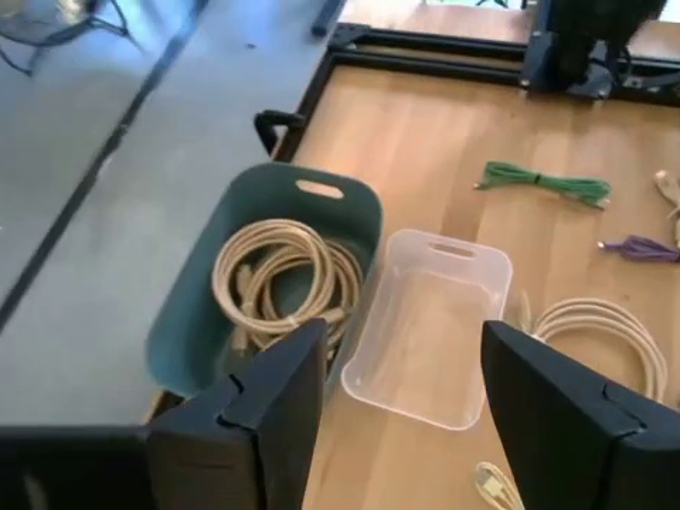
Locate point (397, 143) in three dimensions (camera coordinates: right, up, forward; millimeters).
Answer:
(86, 166, 685)

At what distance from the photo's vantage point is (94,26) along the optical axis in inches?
97.78

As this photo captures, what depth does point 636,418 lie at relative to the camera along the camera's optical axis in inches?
2.35

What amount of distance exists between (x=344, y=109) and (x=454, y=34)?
0.229m

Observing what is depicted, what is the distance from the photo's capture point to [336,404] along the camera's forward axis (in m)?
0.523

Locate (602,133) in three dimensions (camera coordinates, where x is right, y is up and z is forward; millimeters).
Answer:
(374, 172, 634)

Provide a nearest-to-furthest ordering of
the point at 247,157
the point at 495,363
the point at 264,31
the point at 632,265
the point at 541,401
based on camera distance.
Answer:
the point at 541,401, the point at 495,363, the point at 632,265, the point at 247,157, the point at 264,31

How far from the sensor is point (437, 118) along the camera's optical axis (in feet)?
2.284

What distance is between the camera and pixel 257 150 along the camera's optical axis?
1891mm

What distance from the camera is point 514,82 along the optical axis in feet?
2.274

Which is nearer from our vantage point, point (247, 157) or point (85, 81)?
point (247, 157)

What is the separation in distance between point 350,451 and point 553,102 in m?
0.568

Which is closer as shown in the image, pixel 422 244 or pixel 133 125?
pixel 422 244

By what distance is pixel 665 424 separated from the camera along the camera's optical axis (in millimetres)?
58

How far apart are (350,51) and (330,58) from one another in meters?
0.035

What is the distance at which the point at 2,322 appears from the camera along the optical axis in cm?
169.9

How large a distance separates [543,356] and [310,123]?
690 mm
